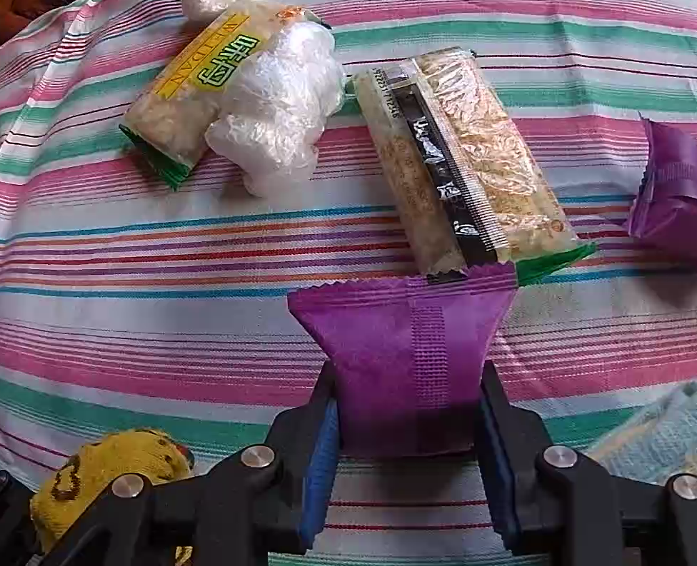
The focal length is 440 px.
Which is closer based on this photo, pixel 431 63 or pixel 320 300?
pixel 320 300

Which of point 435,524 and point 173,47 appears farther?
point 173,47

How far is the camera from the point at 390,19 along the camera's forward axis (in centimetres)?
19.2

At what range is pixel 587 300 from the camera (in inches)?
5.20

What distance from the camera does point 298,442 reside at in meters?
0.088

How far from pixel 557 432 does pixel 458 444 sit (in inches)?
1.46

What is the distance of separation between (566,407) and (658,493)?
0.190 ft

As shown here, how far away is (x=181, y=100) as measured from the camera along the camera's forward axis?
0.174 metres

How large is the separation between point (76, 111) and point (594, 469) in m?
0.303

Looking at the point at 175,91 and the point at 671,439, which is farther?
the point at 175,91

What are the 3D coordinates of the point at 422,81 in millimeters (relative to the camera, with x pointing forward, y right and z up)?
(153, 27, 77)

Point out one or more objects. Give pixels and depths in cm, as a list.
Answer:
- green-edged snack pack (201, 86): 17.4 cm
- long cracker pack (463, 157): 13.8 cm
- purple packet (409, 357): 10.2 cm

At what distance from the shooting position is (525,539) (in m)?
0.063

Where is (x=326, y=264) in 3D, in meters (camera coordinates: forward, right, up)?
(0.156, -0.008, 0.007)

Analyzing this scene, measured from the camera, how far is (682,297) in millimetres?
123

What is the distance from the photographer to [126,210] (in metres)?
0.185

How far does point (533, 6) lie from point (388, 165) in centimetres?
13.2

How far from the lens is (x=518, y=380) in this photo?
0.425 feet
